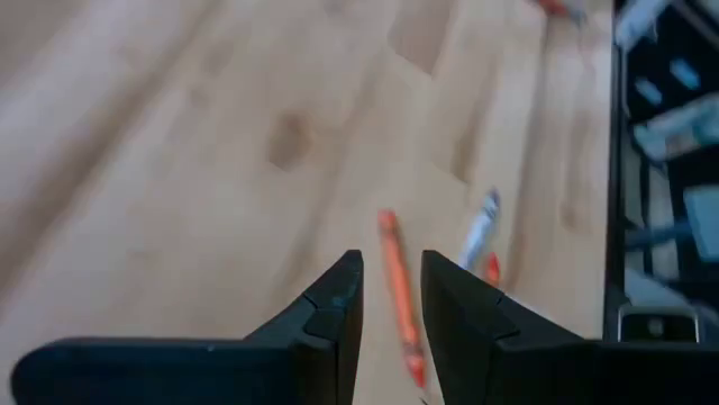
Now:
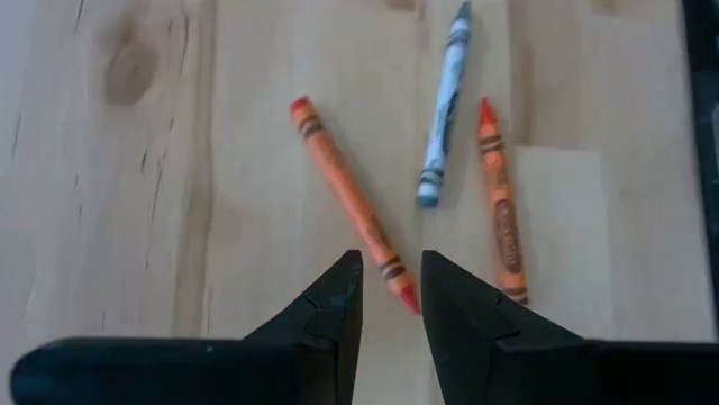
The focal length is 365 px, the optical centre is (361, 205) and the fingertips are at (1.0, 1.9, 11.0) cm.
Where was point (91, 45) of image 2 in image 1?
[274, 123]
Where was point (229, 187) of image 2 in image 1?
[324, 252]
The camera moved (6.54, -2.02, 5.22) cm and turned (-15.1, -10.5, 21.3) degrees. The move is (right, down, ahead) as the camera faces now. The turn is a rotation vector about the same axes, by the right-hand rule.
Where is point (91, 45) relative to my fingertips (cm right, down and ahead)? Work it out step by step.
Match in image 1: (274, 123)
Lens distortion: small
Without the rotation = (274, 123) rotated by (15.1, 10.5, -21.3) degrees = (294, 49)
Parallax in x = 294 − 91 = 203 px
Pixels from centre = 294 − 361 = -67 px
Depth = (focal length × move right − pixels from centre × move ahead) ÷ parallax = (365 × 6.54 − (-67) × 5.22) ÷ 203 = (2387.1 − (-349.74)) ÷ 203 = 2736.84 ÷ 203 = 13.5 cm
Right of the camera = (x − centre x) × depth ÷ focal length = (91 − 361) × 13.5 ÷ 365 = -10.0 cm
Down from the camera = (y − centre y) × depth ÷ focal length = (45 − 205) × 13.5 ÷ 365 = -5.9 cm
From the fingertips = (right, down, depth) − fingertips = (-10.0, -5.9, 13.5) − (1.0, 1.9, 11.0) = (-11.0, -7.8, 2.5) cm
If I closed now, would that point be between the fingertips? no
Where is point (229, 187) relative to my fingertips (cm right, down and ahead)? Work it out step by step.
Match in image 1: (324, 252)
Lens distortion: small
Without the rotation = (324, 252) rotated by (15.1, 10.5, -21.3) degrees = (392, 155)
Parallax in x = 392 − 229 = 163 px
Pixels from centre = 392 − 361 = 31 px
Depth = (focal length × move right − pixels from centre × move ahead) ÷ parallax = (365 × 6.54 − 31 × 5.22) ÷ 163 = (2387.1 − 161.82) ÷ 163 = 2225.28 ÷ 163 = 13.7 cm
Right of the camera = (x − centre x) × depth ÷ focal length = (229 − 361) × 13.7 ÷ 365 = -5.0 cm
Down from the camera = (y − centre y) × depth ÷ focal length = (187 − 205) × 13.7 ÷ 365 = -0.7 cm
From the fingertips = (right, down, depth) − fingertips = (-5.0, -0.7, 13.7) − (1.0, 1.9, 11.0) = (-6.0, -2.6, 2.7) cm
If I closed now, would that point be between the fingertips? no
